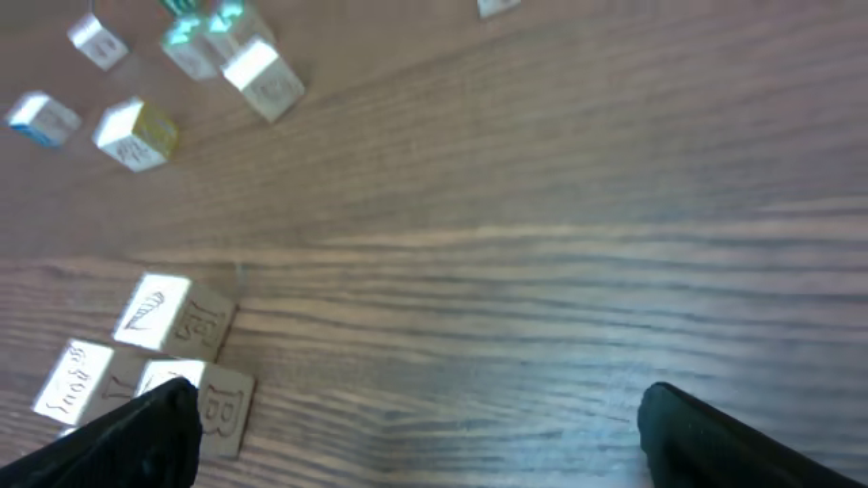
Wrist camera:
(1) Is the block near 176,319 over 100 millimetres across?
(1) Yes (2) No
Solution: 2
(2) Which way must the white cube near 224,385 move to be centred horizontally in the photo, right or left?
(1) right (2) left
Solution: 1
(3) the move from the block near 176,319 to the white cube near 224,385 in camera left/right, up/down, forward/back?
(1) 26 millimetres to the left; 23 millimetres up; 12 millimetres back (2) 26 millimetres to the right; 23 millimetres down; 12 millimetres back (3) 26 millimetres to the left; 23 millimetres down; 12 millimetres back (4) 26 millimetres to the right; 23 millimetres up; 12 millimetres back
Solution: 2
